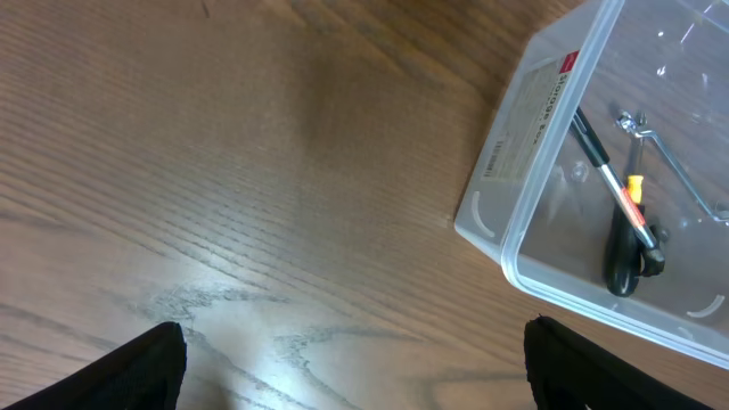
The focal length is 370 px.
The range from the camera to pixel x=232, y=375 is 27.1cm.
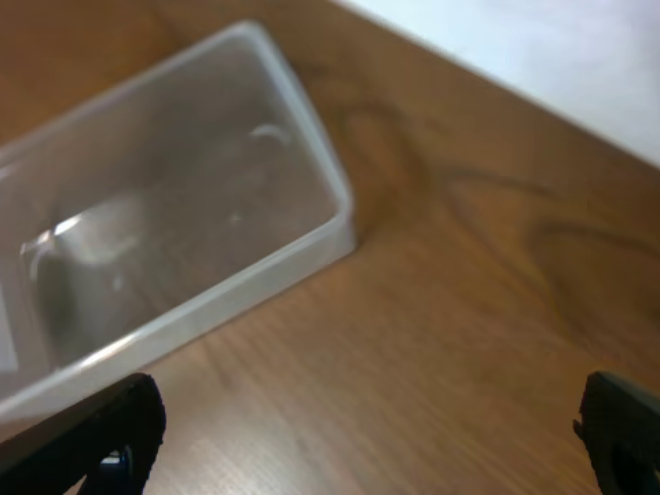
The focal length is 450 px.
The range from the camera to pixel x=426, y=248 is 36.2cm.
